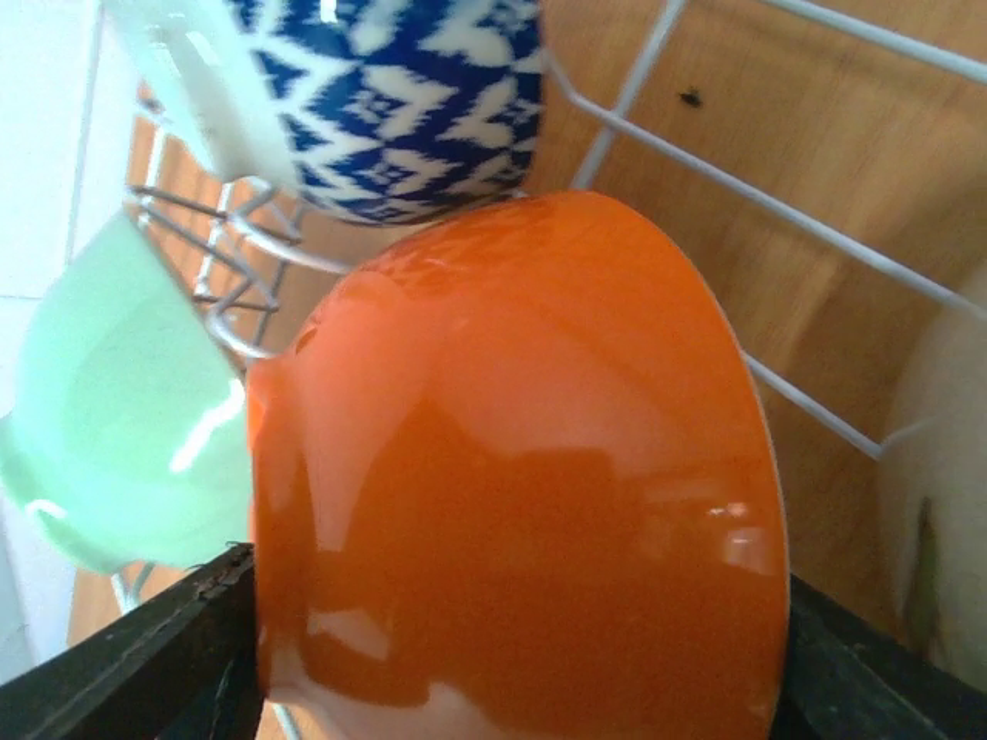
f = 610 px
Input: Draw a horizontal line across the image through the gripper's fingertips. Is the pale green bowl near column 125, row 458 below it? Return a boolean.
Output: false
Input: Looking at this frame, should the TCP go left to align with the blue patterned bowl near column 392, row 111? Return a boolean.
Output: true
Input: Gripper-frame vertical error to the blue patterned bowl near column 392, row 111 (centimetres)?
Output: up 6.6
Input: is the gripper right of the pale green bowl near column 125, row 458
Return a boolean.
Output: true
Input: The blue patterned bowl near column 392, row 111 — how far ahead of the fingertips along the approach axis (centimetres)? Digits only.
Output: 4.5
